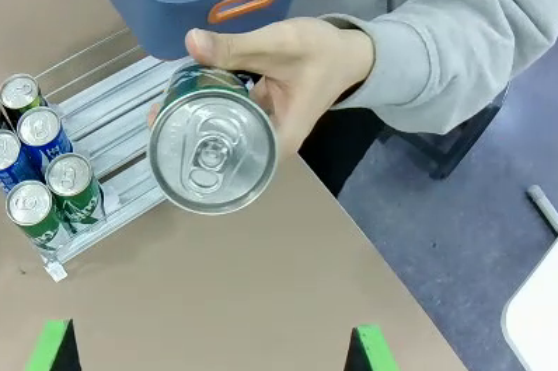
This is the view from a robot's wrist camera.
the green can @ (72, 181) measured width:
0.047 m
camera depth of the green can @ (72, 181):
0.534 m
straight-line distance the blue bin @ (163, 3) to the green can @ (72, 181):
0.218 m
